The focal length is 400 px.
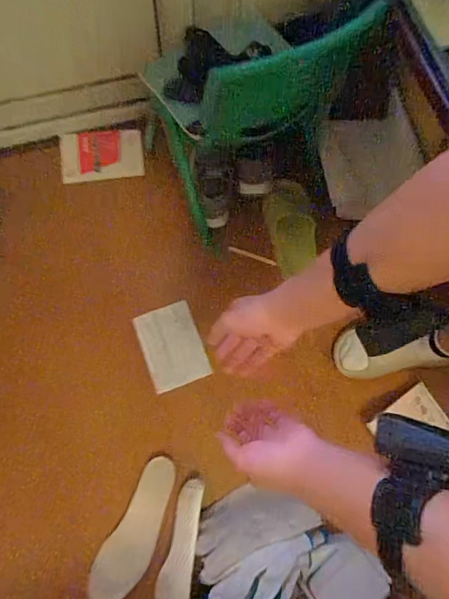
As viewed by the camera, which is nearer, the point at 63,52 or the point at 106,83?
the point at 63,52

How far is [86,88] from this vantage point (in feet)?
3.059

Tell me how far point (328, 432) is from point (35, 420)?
24.03 inches

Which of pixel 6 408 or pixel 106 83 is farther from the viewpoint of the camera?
pixel 106 83

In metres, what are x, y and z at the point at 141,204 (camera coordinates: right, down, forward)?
(-0.206, -0.236, 0.986)

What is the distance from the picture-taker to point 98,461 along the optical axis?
828 mm

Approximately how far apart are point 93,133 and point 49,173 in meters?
0.153

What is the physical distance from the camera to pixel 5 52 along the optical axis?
818 mm

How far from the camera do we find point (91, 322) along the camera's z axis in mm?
939

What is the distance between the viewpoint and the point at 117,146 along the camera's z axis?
1.019m

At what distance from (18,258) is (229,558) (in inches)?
31.49

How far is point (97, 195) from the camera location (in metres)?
1.004

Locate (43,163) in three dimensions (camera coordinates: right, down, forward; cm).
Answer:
(-45.5, -34.3, 98.4)

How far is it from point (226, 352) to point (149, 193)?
0.428 m

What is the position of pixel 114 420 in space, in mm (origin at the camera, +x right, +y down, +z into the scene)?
(-237, 259, 864)

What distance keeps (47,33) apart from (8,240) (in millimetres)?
468

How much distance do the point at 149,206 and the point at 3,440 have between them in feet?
1.973

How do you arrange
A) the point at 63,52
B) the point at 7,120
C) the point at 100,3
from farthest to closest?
the point at 7,120 → the point at 63,52 → the point at 100,3

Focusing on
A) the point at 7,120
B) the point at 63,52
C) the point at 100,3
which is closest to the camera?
the point at 100,3

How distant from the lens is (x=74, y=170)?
39.13 inches

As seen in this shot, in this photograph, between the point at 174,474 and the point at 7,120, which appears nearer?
the point at 174,474

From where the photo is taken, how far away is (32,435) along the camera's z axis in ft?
2.699

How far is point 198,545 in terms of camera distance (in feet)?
2.405
